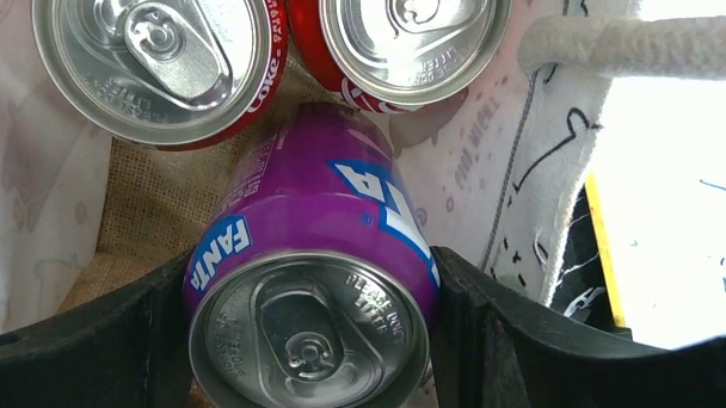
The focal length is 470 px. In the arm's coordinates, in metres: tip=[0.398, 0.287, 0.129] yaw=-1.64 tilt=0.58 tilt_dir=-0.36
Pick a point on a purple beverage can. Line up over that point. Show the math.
Purple beverage can: pixel (313, 277)
Going straight down, the gripper lands at: (319, 254)
Error right in the image ≈ -0.009 m
Error up in the image ≈ 0.018 m, ignoring height (the point only appears below the landing spot because of the viewpoint)
Image right, in the arm's axes = (cos(yaw), sin(yaw)) = (cos(-1.64), sin(-1.64)) = (-0.069, -0.998)
Image up, in the arm's axes = (-sin(yaw), cos(yaw)) = (0.998, -0.069)
Move = error right * image right + error up * image up = -0.009 * (-0.069, -0.998) + 0.018 * (0.998, -0.069) = (0.019, 0.008) m
Goal = tip + move = (0.398, 0.287) + (0.019, 0.008) = (0.417, 0.295) m
Length of the move = sqrt(0.019^2 + 0.008^2) = 0.021 m
Lined up already (within 0.02 m)? 0.021 >= 0.02, so no
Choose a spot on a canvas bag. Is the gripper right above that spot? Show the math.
Canvas bag: pixel (491, 187)
Going straight down, the gripper lands at: (319, 254)
Error right in the image ≈ 0.045 m
Error up in the image ≈ 0.026 m
Image right, in the arm's axes = (cos(yaw), sin(yaw)) = (cos(-1.64), sin(-1.64)) = (-0.069, -0.998)
Image up, in the arm's axes = (-sin(yaw), cos(yaw)) = (0.998, -0.069)
Move = error right * image right + error up * image up = 0.045 * (-0.069, -0.998) + 0.026 * (0.998, -0.069) = (0.023, -0.047) m
Goal = tip + move = (0.398, 0.287) + (0.023, -0.047) = (0.421, 0.240) m
Length of the move = sqrt(0.023^2 + (-0.047)^2) = 0.052 m
Lined up (within 0.02 m)? 0.052 >= 0.02, so no
